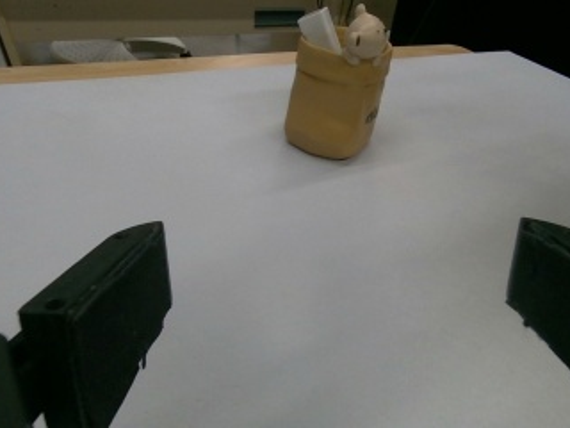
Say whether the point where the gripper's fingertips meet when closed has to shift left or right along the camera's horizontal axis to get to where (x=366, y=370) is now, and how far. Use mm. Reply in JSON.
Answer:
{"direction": "right", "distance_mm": 23}

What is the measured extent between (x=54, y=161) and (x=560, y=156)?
16.40 inches

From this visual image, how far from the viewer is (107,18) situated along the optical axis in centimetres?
122.2

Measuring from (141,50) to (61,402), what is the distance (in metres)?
1.971

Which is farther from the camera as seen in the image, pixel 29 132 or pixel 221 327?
pixel 29 132

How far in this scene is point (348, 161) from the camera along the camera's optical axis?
0.989ft

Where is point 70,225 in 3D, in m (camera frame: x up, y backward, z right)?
(-0.007, -0.221, -0.121)

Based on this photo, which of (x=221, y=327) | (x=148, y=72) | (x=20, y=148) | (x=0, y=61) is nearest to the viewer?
(x=221, y=327)

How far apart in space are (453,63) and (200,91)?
357 millimetres

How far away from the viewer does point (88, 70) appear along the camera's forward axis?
422mm

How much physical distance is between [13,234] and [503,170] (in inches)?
13.65

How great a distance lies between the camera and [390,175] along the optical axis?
29.1cm

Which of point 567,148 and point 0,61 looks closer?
point 567,148

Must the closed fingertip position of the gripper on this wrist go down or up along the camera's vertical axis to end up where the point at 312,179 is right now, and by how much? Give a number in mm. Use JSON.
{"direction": "up", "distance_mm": 32}

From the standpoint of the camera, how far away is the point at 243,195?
0.842 feet

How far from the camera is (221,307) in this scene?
189 millimetres

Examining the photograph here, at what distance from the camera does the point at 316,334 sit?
182 millimetres

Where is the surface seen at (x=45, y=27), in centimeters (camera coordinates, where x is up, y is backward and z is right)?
(54.6, -115.1, -70.2)

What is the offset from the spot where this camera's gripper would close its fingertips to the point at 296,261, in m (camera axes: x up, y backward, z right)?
(-0.019, -0.103, -0.007)

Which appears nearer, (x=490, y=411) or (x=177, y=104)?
(x=490, y=411)

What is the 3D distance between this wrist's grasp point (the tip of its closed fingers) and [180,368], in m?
0.096

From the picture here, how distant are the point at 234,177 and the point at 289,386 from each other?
0.150 meters

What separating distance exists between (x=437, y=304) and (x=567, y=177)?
0.689ft

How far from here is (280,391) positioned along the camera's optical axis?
16.1 cm

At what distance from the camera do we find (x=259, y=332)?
18.0 cm

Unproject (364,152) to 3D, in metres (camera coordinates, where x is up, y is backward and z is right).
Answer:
(0.050, -0.313, 0.065)

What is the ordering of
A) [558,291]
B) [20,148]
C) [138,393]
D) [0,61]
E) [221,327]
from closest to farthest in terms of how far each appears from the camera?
1. [558,291]
2. [138,393]
3. [221,327]
4. [20,148]
5. [0,61]
